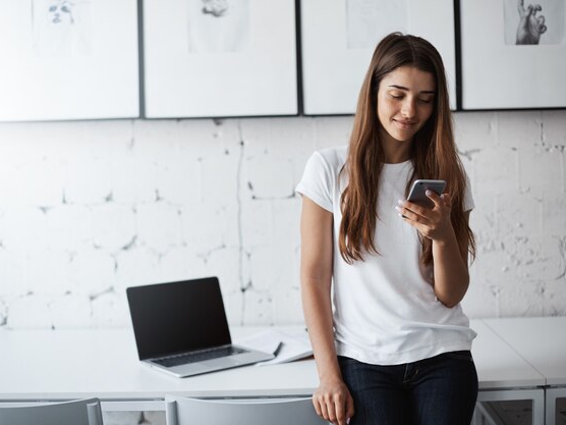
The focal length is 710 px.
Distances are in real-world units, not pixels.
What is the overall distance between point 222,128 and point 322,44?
1.26 ft

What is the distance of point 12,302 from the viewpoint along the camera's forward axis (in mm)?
2162

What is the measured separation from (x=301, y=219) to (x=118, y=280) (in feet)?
2.64

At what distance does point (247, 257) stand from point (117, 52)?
0.71 m

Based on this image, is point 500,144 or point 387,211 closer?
point 387,211

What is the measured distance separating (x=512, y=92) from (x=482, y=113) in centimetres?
11

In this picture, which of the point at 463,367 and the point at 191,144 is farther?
the point at 191,144

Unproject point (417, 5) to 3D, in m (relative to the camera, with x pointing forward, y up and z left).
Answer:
(2.05, 0.60, -0.39)

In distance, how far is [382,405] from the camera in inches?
55.8

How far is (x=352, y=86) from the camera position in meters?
2.06

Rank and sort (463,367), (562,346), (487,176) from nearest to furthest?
(463,367) < (562,346) < (487,176)

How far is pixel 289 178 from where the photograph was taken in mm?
2133

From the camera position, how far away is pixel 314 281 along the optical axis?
155cm

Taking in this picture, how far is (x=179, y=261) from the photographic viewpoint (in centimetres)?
215

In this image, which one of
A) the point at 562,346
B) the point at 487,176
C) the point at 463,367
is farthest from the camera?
the point at 487,176

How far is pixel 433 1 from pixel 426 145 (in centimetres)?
66

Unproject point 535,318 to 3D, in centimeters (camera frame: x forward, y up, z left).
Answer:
(214, -32, -76)

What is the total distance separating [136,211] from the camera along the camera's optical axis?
2135 millimetres

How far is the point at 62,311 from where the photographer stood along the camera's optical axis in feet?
7.09

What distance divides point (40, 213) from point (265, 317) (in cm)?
75

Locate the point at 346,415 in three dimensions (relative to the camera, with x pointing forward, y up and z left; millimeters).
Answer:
(1418, -405, -127)

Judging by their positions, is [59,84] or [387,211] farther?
[59,84]

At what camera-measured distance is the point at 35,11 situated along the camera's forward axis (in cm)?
206
